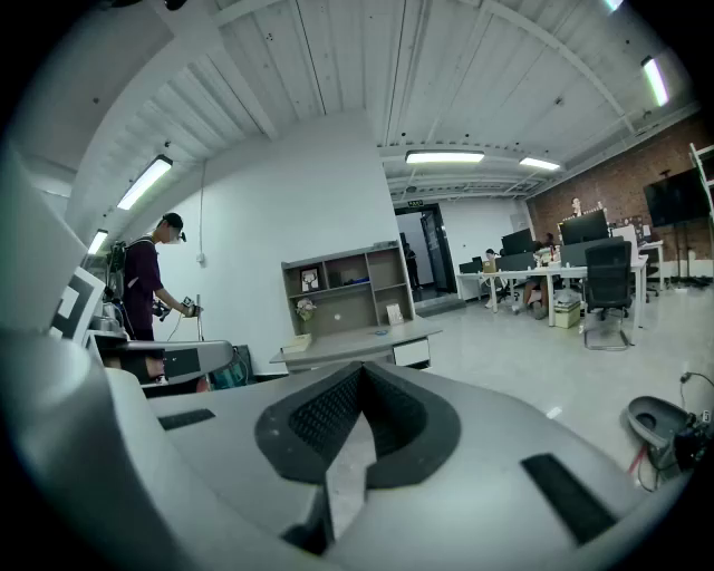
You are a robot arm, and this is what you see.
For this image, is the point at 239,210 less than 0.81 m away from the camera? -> No
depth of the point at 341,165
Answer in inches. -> 51.8 in
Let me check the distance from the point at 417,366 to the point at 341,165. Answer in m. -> 1.657 m
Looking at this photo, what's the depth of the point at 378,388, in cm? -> 8.6 cm
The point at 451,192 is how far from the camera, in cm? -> 355.2 cm
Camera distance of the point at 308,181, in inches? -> 52.0 in
